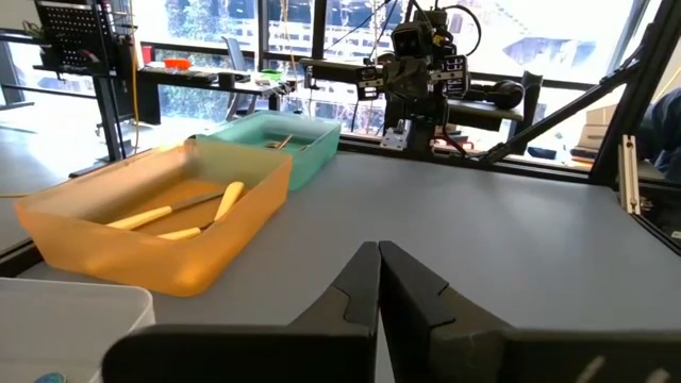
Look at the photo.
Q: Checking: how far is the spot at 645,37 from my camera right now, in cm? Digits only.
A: 56.2
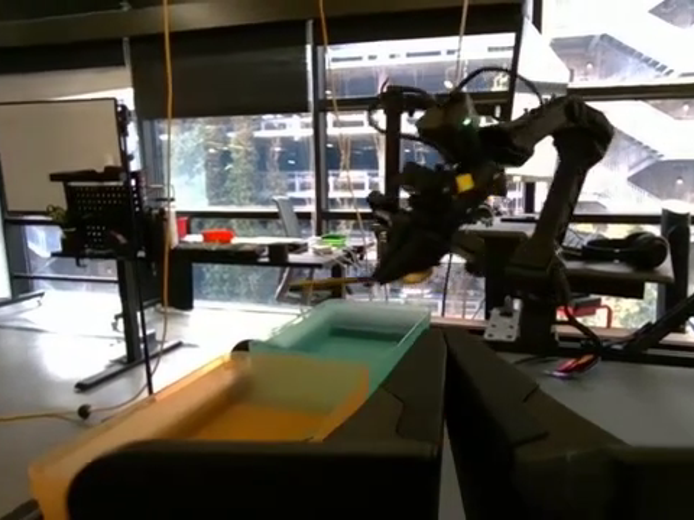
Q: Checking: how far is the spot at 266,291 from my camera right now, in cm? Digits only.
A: 360.2
